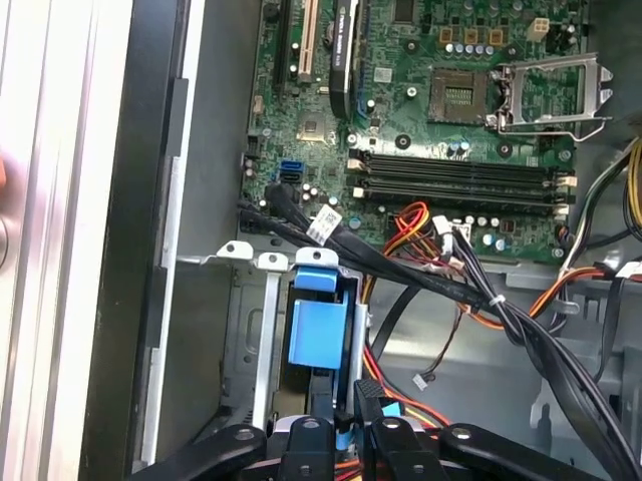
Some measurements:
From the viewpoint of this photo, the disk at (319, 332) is 16.2 centimetres away.
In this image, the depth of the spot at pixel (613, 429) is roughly 18.4 centimetres.
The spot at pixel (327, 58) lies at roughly 31.0 centimetres from the camera.
